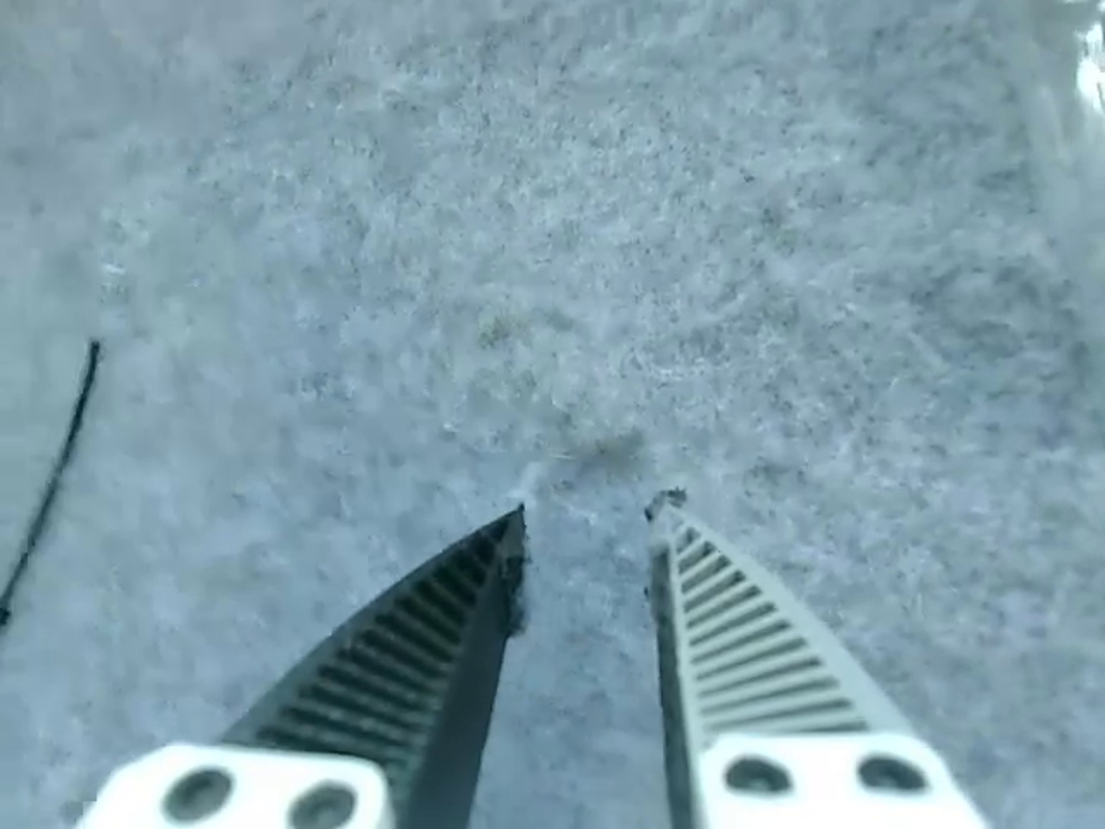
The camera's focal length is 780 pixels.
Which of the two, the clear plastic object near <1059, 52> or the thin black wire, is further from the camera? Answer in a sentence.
The thin black wire is the more distant one.
